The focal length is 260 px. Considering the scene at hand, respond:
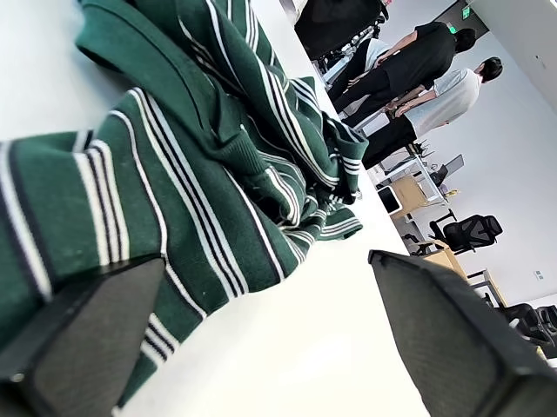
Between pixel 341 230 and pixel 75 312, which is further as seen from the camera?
pixel 341 230

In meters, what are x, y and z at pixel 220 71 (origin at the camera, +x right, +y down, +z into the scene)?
(-0.033, -0.091, 0.157)

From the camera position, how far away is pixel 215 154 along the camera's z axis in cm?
12.2

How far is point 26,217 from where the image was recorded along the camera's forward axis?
0.244 feet

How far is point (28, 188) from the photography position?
0.242 ft

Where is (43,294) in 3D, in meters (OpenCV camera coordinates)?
(-0.066, 0.020, 0.074)

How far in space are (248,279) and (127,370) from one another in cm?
5.3

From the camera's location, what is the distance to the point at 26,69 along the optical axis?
0.100 m

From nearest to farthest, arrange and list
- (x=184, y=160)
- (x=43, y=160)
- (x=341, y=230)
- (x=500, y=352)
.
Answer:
(x=500, y=352) → (x=43, y=160) → (x=184, y=160) → (x=341, y=230)

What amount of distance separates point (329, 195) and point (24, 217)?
0.210 m

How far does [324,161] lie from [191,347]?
0.530ft

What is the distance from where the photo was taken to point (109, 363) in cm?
7.4

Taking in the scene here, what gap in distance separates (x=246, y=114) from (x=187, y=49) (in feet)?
0.151

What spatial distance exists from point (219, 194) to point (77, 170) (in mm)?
50

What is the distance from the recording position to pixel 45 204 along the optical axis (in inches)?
3.11

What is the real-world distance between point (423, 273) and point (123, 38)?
148mm

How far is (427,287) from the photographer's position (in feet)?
0.226

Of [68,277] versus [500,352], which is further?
[68,277]

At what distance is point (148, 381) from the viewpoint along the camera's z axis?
8.8 centimetres

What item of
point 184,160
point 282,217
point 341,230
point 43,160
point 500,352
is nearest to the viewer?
point 500,352

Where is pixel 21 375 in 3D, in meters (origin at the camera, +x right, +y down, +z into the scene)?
(-0.048, 0.029, 0.049)

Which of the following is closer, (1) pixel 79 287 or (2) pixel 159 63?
(1) pixel 79 287

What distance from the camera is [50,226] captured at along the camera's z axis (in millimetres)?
81
